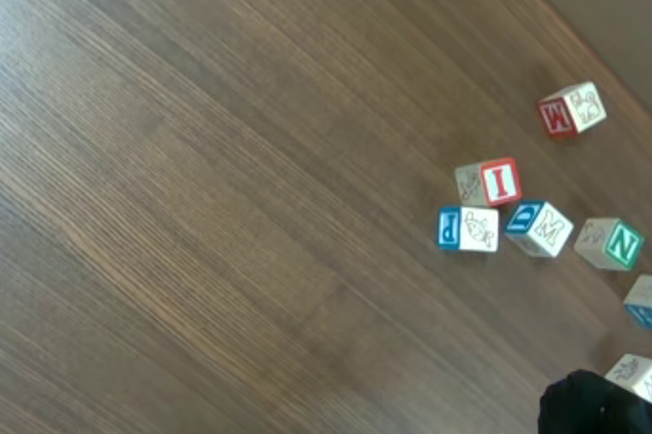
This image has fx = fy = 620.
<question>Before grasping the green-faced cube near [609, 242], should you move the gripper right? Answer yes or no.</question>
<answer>Yes.</answer>
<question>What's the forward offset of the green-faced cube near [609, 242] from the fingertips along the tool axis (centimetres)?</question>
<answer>32.5 cm.</answer>
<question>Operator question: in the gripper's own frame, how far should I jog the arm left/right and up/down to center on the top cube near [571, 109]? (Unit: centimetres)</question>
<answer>23.0 cm right, 7.8 cm down.</answer>
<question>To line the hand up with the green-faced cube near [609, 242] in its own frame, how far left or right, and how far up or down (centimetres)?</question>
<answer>26.0 cm right, 16.8 cm down.</answer>
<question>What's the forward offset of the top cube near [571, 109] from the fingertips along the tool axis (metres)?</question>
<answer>0.368 m.</answer>
